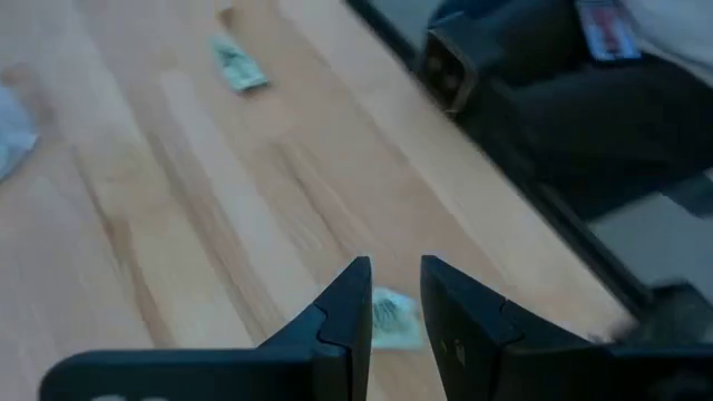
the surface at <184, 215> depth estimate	23.0 cm.
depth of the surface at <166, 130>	25.3 cm.
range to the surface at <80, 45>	28.4 cm.
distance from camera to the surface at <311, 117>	25.4 cm.
